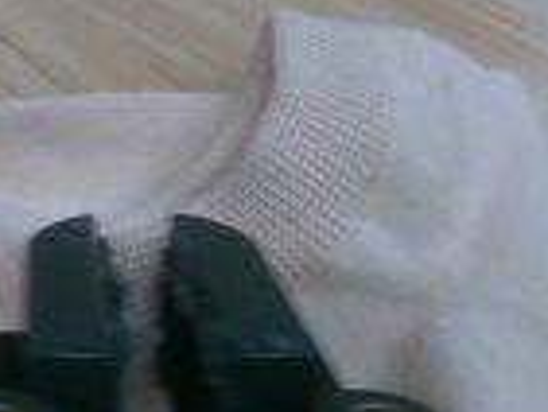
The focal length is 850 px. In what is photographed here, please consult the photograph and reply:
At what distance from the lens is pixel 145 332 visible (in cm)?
9.3

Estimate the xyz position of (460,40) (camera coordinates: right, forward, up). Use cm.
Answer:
(3.2, 16.3, 2.9)

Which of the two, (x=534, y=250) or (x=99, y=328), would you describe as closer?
(x=99, y=328)

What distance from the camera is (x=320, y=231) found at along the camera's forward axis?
10.0cm

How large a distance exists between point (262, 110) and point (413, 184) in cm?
1.9

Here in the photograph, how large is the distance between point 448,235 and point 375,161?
0.038 feet

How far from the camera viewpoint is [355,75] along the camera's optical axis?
108mm

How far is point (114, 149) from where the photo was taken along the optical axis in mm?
113

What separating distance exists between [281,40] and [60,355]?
0.182 ft

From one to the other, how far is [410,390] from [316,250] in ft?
0.061

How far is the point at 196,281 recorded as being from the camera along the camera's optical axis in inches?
3.37

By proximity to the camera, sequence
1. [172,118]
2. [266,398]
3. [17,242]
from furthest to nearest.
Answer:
[172,118] > [17,242] > [266,398]

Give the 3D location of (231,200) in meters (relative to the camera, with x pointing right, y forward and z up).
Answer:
(-0.005, 0.100, 0.001)

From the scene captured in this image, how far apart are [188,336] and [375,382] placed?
0.027m

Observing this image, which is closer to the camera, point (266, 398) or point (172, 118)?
point (266, 398)

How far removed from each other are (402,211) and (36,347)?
0.048m

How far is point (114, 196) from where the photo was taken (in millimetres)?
109

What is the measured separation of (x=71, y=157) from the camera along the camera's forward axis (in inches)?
4.36

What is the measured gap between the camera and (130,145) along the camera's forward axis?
0.373 ft

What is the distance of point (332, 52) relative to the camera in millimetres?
111

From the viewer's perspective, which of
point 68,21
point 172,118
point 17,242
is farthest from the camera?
point 68,21

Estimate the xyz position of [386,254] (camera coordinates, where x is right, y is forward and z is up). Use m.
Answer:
(0.012, 0.101, -0.006)

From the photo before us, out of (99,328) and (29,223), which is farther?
(29,223)
